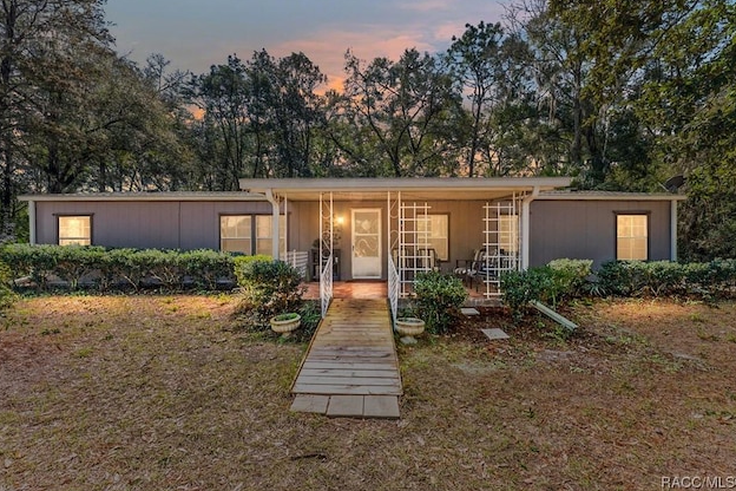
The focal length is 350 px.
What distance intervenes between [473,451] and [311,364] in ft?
7.84

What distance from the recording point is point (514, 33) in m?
16.3

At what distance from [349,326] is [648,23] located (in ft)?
26.3

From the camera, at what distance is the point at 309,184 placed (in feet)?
21.7

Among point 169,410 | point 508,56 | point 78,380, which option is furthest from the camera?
point 508,56

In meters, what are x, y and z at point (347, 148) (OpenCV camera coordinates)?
(-1.23, -5.90, 21.00)

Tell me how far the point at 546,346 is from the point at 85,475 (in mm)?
5818

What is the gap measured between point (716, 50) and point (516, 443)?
9.55 meters

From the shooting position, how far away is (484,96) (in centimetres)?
1814

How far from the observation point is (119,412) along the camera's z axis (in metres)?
3.65

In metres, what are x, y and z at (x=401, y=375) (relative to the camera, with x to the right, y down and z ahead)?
(0.44, 1.68, 4.46)

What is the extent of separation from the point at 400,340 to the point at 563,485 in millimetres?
3350

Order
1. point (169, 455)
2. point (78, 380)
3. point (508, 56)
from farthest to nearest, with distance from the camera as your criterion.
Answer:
point (508, 56)
point (78, 380)
point (169, 455)

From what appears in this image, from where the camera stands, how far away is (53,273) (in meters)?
9.12

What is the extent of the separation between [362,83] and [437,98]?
4.19 metres

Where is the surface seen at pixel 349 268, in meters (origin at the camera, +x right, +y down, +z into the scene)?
(-0.52, 0.66, 10.07)

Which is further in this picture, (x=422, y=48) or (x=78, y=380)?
(x=422, y=48)

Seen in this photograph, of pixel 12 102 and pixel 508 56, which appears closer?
pixel 12 102

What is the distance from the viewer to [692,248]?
1287 centimetres

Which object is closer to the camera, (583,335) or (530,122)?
(583,335)

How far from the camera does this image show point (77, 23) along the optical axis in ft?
43.3

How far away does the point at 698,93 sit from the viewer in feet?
21.8

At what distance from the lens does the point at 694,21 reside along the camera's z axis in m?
6.15
